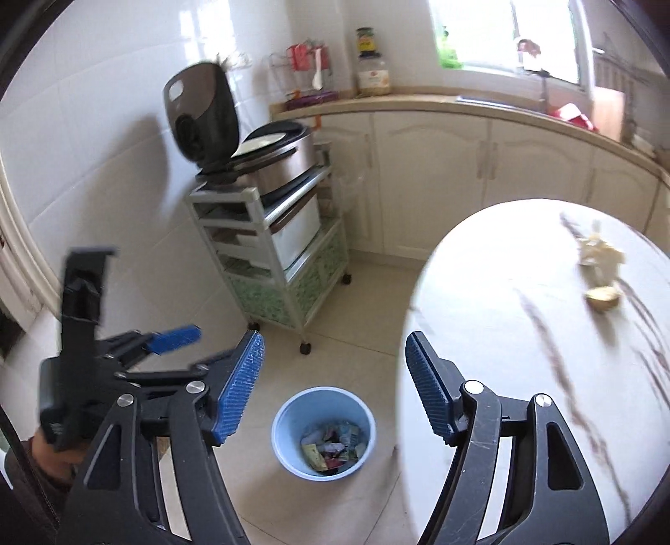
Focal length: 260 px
What's the distance to the round table near (503, 336) from the camera position? Give it in cm. Answer in JSON.

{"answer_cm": 17.3}

Looking at this photo, what's the depth of point (186, 425)? Give it in cm. Answer in JSON.

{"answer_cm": 5.8}

Given point (423, 224) and point (215, 416), return the one farther from the camera. Answer in JSON.

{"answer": "point (423, 224)"}

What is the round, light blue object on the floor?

It is an open bin or bucket with some rubbish in it.

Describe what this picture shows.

A gripper with blue textured pads is held open in a kitchen, with a light blue bin of rubbish on the tiled floor, a white marbled table on the right, and a wheeled rack holding a cooker with its lid up near cream cabinets.

Please tell me the depth of point (477, 302) as seen from the camera. Give it in cm. Answer in JSON.

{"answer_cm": 20.4}

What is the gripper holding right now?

The gripper is open and isn't holding anything.

